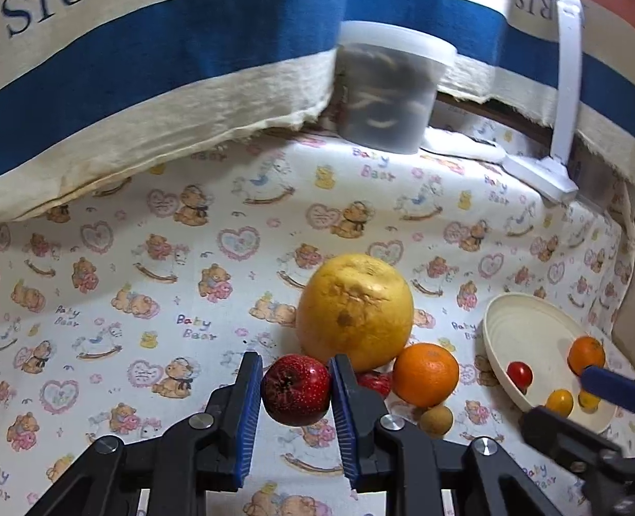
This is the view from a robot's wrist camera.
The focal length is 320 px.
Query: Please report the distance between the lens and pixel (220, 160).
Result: 22.0 cm
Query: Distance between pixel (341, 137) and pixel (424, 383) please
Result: 20.8 cm
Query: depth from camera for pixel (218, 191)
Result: 23.3 cm
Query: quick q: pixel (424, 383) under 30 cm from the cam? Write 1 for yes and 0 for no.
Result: 1
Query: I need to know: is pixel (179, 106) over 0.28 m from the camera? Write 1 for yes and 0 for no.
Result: 0
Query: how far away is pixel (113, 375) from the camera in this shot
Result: 18.7 cm
